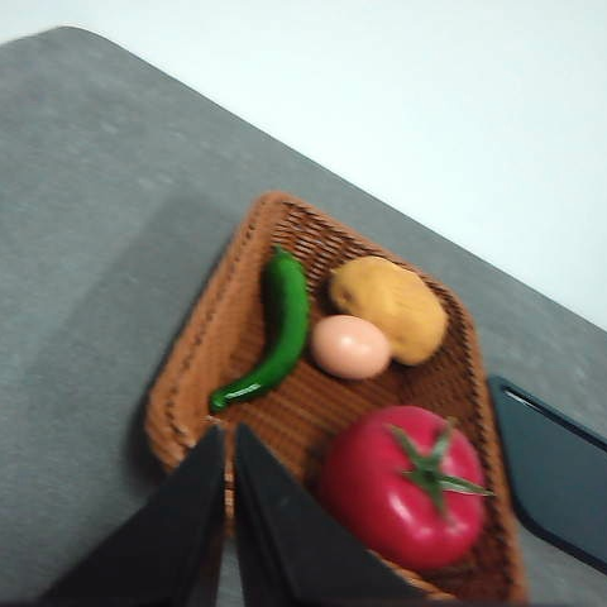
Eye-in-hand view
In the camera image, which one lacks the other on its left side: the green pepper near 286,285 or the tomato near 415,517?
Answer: the green pepper
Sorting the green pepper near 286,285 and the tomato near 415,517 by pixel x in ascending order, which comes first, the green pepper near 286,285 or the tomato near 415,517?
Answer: the green pepper
